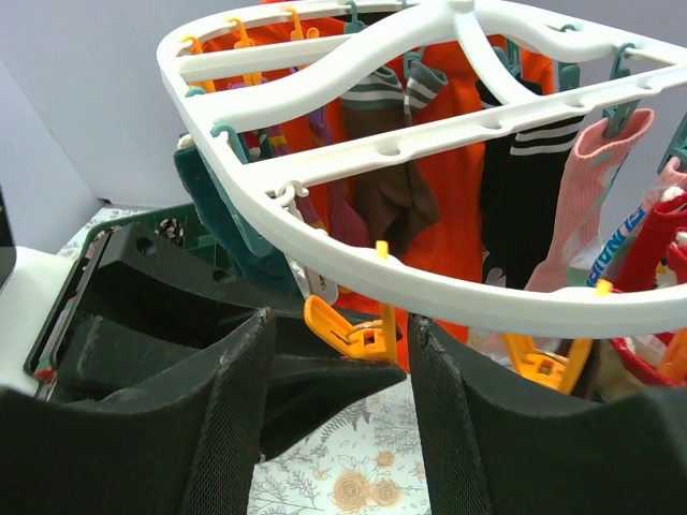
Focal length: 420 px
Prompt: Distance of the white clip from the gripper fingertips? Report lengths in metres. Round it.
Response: 0.05

